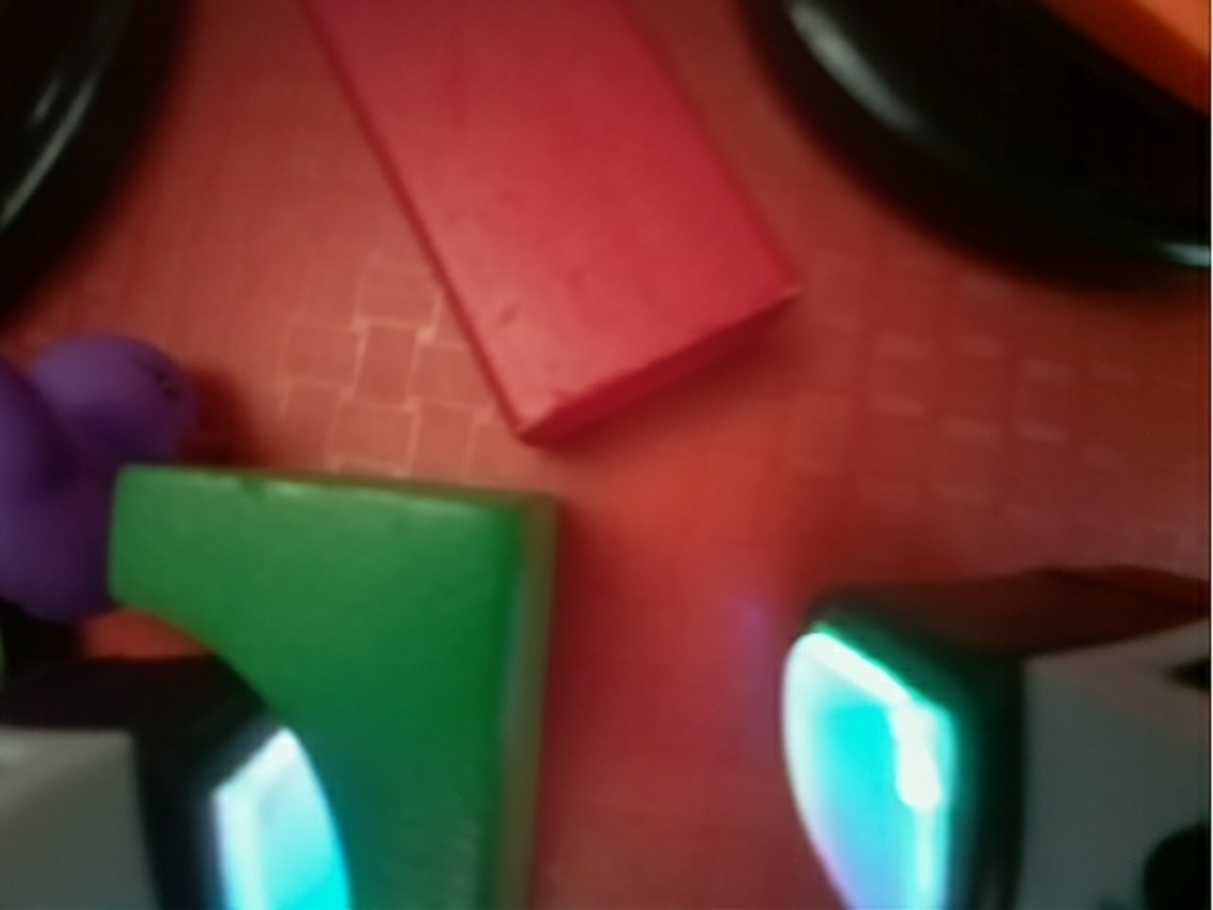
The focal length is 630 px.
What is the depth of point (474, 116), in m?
0.058
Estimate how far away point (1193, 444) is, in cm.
6.4
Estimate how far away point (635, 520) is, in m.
0.068
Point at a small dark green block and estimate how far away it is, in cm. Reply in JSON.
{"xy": [380, 624], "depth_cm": 4.1}
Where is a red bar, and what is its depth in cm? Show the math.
Location: (550, 188)
Endpoints: (415, 228), (683, 98)
Span in the image = √((683 - 415)² + (228 - 98)²) = 298 px
Real span ≈ 2.7 cm
Depth = focal length · real span / span in the image = 630 · 2.7 / 298 = 5.7 cm
